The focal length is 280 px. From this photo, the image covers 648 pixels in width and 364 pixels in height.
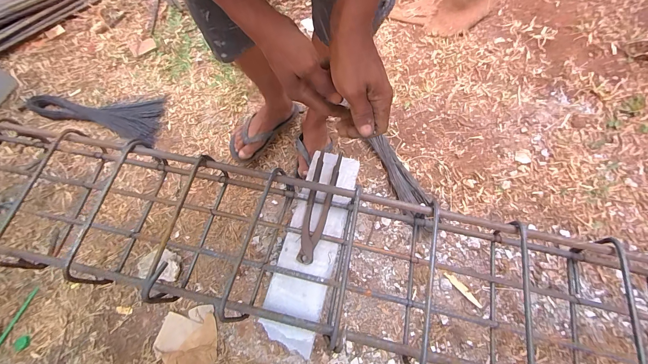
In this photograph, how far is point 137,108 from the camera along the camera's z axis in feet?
2.88

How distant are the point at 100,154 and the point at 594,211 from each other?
115.0 cm

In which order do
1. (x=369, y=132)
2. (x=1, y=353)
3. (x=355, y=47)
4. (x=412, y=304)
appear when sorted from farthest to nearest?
(x=1, y=353)
(x=412, y=304)
(x=369, y=132)
(x=355, y=47)

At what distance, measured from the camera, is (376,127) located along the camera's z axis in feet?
1.09

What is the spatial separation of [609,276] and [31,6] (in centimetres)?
191.8

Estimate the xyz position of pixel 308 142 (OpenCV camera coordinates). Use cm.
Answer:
(-4.0, -10.4, 75.2)

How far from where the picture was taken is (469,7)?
3.017ft

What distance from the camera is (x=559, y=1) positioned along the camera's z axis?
915 mm

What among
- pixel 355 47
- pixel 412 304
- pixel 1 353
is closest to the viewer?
pixel 355 47

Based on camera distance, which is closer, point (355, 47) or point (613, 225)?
point (355, 47)

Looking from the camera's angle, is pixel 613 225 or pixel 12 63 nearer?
pixel 613 225

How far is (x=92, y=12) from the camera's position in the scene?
1.01 m

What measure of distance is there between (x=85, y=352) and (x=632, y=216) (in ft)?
4.36

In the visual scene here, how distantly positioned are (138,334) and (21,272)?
1.162ft

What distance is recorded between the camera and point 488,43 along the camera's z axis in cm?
87.7

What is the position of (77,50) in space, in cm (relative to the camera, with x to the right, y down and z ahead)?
(-83.2, -44.6, 96.1)

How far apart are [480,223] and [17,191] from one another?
1.14 metres

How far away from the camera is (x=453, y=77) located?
87.3 centimetres

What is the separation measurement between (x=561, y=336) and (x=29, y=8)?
6.083 ft

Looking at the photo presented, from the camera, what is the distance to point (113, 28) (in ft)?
3.25

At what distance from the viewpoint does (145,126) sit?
83.9 cm

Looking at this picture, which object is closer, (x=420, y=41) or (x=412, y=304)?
(x=412, y=304)

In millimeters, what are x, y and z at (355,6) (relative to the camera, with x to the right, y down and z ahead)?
(30, -171, 276)
